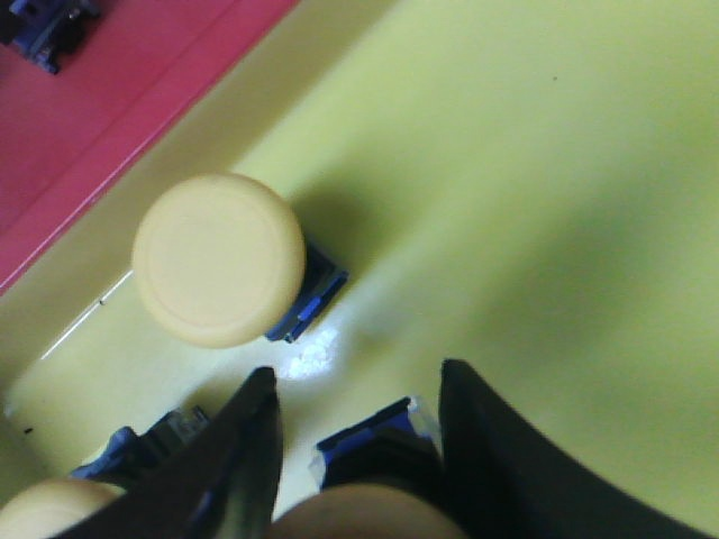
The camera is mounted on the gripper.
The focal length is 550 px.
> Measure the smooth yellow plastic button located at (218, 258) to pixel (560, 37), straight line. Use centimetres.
14.9
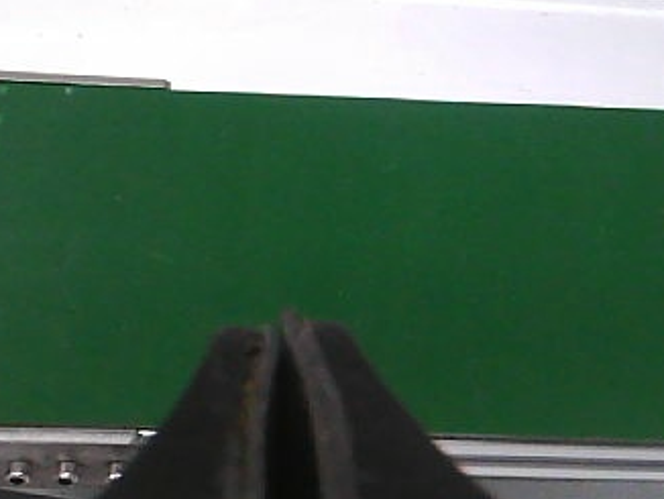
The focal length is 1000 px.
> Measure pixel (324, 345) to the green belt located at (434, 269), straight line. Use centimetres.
24.0
